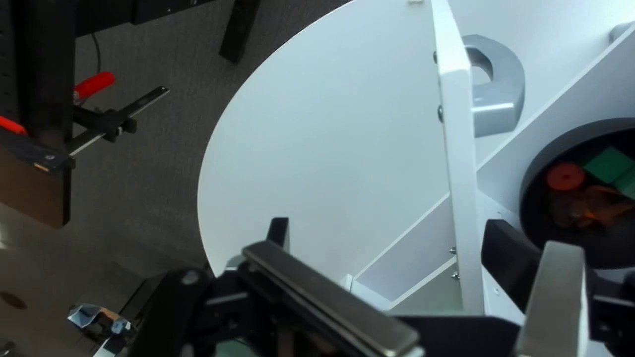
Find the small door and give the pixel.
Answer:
(459,129)

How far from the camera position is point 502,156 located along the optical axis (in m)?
0.412

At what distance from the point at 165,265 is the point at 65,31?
80.47 inches

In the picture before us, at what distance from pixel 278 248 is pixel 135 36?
1.509m

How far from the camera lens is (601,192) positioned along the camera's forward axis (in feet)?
1.275

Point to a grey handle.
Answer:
(499,93)

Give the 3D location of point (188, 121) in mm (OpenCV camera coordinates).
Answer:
(-545, -246, 1522)

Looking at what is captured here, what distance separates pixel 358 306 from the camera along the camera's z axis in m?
0.086

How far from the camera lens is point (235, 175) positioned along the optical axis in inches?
24.61

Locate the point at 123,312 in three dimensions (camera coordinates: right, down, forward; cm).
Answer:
(-114.0, 77.1, 212.2)

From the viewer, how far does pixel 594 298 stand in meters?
0.094

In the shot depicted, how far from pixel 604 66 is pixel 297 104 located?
352mm

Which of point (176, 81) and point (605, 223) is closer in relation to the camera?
point (605, 223)

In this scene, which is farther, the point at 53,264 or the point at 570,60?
the point at 53,264

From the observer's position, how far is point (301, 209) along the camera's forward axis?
2.088 feet

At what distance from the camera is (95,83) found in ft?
1.825

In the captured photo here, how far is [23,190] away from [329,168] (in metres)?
0.447

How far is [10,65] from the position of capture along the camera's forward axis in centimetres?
39.0

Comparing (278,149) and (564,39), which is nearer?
(564,39)
